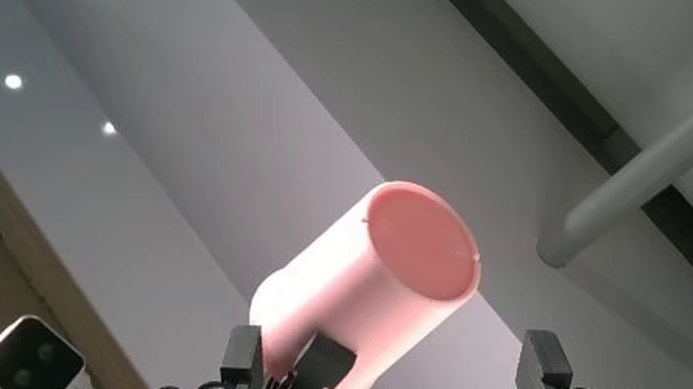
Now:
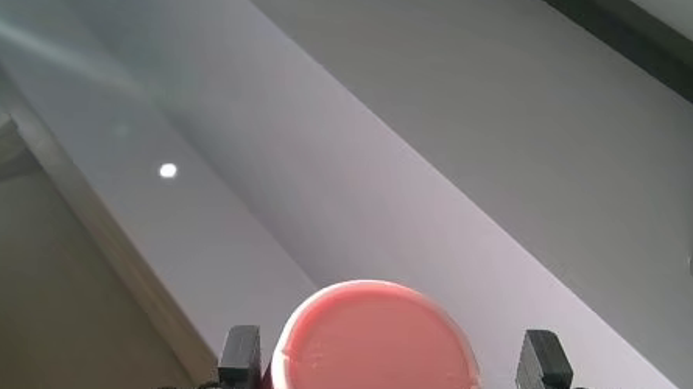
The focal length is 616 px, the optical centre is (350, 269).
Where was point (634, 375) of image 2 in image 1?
[484, 327]
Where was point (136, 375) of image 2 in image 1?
out of view
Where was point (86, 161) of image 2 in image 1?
out of view
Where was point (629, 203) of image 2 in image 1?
[496, 185]
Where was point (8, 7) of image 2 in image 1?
out of view
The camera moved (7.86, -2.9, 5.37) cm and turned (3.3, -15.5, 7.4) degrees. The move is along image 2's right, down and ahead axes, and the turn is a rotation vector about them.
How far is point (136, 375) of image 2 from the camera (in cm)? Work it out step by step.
In image 1: out of view, so can't triangulate
Depth by eye ~ 121.0 cm
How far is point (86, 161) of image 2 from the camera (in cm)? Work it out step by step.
In image 1: out of view, so can't triangulate
Depth by eye ~ 139.6 cm
